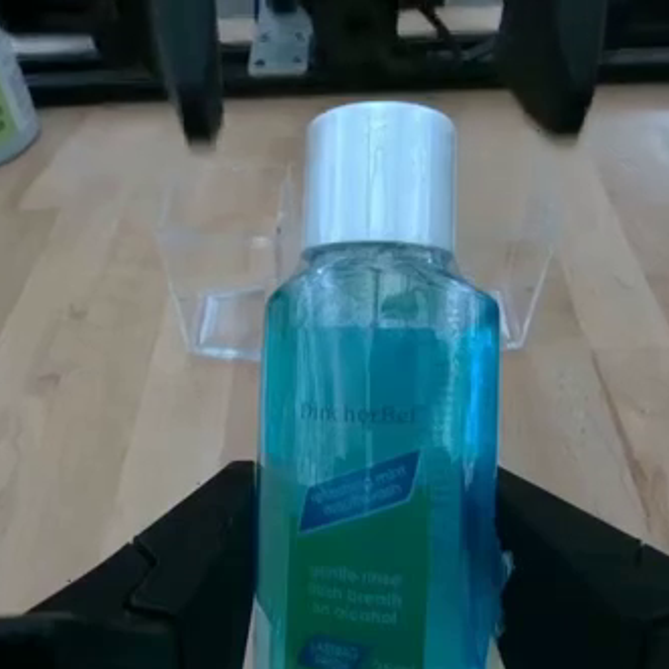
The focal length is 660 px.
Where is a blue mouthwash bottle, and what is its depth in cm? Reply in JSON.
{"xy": [372, 423], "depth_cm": 8.3}
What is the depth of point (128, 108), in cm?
55.2
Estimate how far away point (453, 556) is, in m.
0.082
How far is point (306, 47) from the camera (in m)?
0.557
